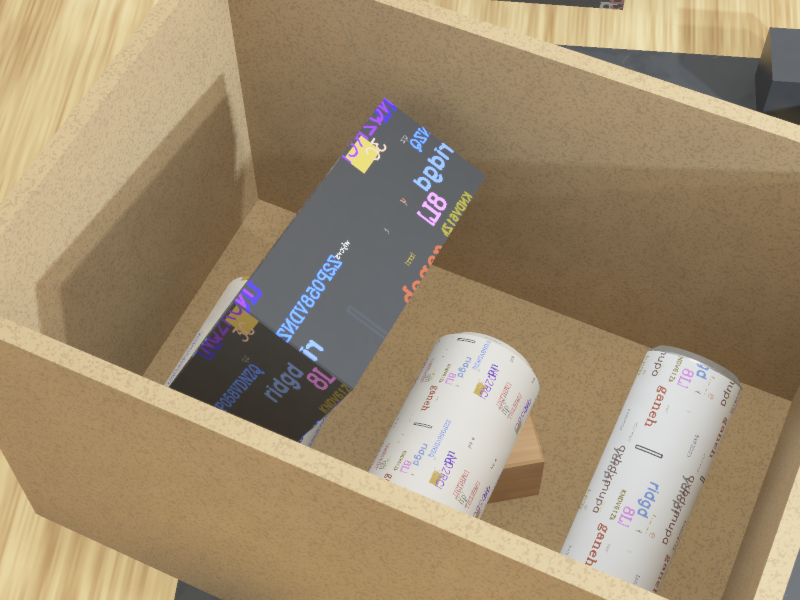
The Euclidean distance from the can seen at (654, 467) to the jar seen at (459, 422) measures 3.9 inches.
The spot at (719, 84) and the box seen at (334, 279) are 16.7 inches apart.
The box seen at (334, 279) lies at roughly 25.7 inches from the camera.
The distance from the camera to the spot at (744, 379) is 32.5 inches.
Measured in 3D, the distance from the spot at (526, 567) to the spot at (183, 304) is 14.9 inches.
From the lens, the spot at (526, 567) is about 21.3 inches away.
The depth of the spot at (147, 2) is 39.8 inches.
